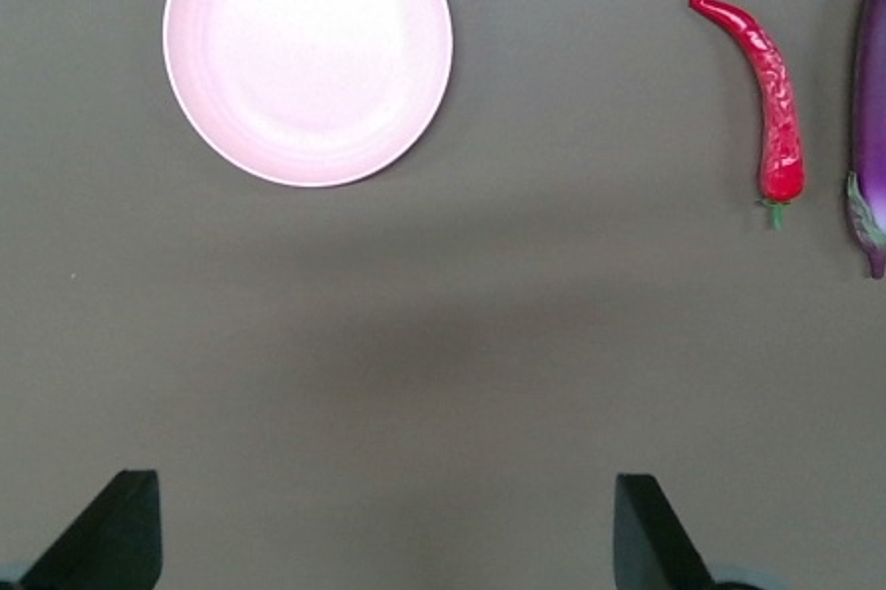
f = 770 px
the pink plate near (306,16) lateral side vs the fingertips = Left
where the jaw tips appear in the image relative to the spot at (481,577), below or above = Above
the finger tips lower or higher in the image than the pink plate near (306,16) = Lower
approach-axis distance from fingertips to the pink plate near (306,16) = 15.1 in
